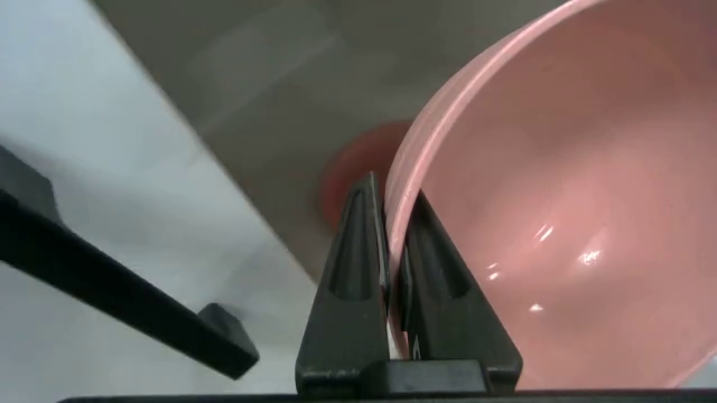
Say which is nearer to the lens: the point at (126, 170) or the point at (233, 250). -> The point at (126, 170)
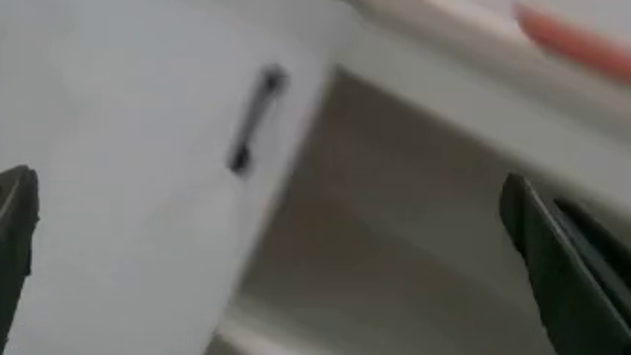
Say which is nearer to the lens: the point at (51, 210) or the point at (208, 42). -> The point at (208, 42)
